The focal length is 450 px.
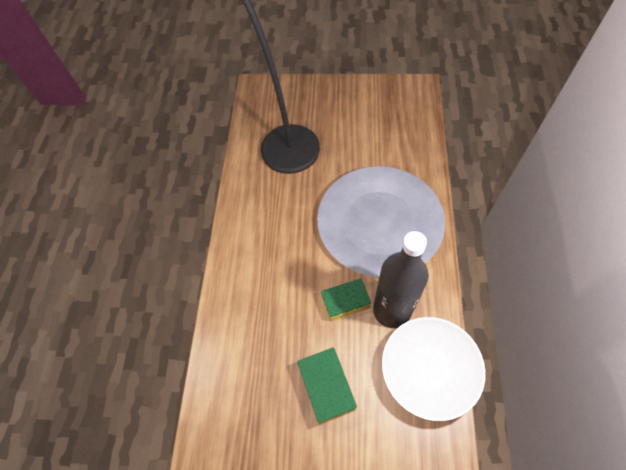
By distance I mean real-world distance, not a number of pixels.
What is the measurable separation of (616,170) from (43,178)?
2.25 meters

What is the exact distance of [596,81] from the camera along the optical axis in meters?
1.04

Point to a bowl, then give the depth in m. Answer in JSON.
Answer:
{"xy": [433, 369], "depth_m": 0.832}

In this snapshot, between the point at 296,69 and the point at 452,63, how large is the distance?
0.81m

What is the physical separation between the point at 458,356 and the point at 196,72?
6.936 feet

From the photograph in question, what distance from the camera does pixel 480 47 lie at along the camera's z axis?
2.39 metres

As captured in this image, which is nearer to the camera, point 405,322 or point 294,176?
point 405,322

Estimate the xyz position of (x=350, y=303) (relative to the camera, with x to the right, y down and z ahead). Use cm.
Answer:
(7.3, 13.1, 86.9)

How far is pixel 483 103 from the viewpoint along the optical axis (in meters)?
2.22

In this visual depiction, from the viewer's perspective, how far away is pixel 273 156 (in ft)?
3.46

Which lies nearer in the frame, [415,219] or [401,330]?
[401,330]

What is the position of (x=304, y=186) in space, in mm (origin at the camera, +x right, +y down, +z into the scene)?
(-19, -110, 1034)

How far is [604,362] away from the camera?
0.99 m

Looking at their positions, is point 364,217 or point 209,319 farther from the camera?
point 364,217

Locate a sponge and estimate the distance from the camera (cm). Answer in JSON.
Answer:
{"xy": [326, 385], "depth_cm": 79.8}

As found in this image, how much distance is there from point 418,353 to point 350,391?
15.0 cm

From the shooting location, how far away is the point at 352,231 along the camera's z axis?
97.1 cm

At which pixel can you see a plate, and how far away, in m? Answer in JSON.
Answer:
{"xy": [378, 217], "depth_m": 0.984}

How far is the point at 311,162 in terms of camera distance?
3.434ft

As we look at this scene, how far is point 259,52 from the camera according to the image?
2461 millimetres

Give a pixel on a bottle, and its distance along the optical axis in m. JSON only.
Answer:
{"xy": [401, 283], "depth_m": 0.694}
